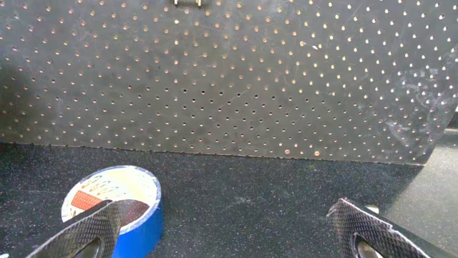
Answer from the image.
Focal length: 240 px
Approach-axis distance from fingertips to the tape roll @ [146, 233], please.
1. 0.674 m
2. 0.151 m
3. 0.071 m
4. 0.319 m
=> 3
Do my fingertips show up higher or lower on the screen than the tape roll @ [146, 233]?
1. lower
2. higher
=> 2
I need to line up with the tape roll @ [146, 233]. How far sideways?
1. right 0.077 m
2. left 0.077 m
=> 2
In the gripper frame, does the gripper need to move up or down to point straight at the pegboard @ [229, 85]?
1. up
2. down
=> 2
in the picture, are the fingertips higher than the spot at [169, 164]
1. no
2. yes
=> 1
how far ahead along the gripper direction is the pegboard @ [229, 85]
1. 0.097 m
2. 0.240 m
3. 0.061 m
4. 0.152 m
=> 2
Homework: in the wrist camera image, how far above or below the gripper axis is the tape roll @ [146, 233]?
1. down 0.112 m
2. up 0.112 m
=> 1
